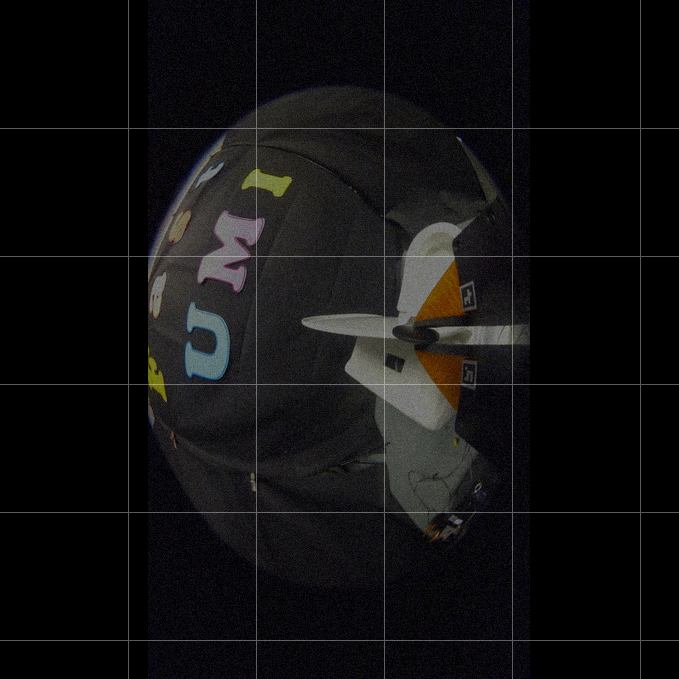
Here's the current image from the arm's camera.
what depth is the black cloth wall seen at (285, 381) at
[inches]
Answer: 31 inches
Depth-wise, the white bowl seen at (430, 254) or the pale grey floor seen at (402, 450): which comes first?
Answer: The white bowl
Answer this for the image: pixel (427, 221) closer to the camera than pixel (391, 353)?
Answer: Nope
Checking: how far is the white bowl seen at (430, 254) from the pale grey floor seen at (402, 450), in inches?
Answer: 60 inches
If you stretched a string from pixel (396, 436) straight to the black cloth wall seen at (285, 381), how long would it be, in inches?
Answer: 48 inches
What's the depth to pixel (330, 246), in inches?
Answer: 33 inches
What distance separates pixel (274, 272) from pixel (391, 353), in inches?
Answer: 26 inches
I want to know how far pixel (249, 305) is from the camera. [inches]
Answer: 26 inches
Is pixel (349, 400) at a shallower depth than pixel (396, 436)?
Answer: Yep
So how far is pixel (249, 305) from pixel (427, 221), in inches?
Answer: 62 inches
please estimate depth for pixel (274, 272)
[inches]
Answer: 27 inches
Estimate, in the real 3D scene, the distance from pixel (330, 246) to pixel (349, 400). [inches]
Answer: 38 inches
